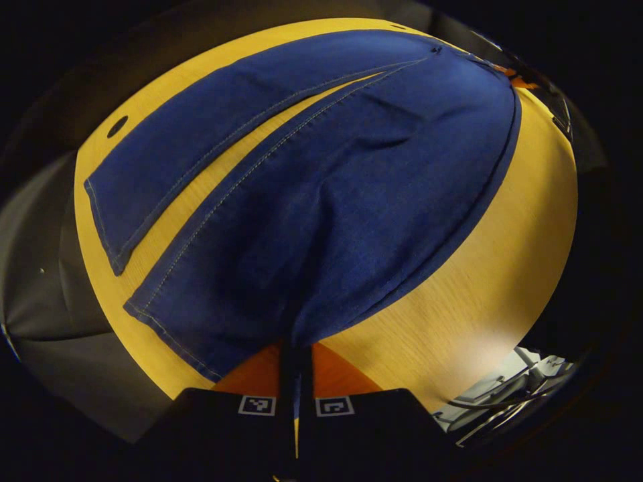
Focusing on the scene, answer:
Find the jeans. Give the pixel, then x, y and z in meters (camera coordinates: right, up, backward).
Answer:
(333, 194), at (0.010, 0.040, -0.163)

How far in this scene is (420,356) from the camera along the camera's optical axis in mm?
137

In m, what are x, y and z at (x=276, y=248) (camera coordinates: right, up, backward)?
(-0.034, -0.007, -0.164)

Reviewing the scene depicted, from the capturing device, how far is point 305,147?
0.557 ft

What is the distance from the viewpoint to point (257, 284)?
6.35 inches

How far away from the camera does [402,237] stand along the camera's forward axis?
6.18 inches

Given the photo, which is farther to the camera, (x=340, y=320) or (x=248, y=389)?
(x=340, y=320)

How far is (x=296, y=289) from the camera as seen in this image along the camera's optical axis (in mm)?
157

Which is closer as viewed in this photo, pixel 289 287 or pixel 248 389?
pixel 248 389

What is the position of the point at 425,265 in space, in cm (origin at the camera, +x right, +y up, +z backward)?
(8.2, -2.1, -15.5)

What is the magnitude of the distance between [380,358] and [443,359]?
2.33 inches

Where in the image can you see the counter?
(494, 281)

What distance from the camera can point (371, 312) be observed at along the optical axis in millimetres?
154

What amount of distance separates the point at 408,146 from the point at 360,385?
20.1 centimetres

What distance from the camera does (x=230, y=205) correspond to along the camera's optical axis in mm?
167

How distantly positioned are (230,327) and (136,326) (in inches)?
5.61

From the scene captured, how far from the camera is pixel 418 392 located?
131 mm

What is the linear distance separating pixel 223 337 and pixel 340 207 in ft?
0.511
